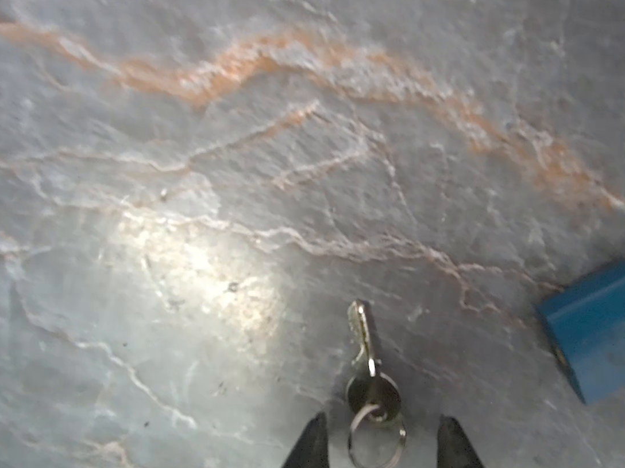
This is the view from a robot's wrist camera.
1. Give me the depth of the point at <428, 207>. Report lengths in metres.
It's about 0.086 metres away.
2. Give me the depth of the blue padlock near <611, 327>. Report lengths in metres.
It's about 0.075 metres away.
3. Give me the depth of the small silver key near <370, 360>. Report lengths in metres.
It's about 0.096 metres away.
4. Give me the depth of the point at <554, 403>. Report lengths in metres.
It's about 0.092 metres away.
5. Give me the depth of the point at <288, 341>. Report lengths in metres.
It's about 0.099 metres away.
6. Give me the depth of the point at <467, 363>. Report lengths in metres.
It's about 0.093 metres away.
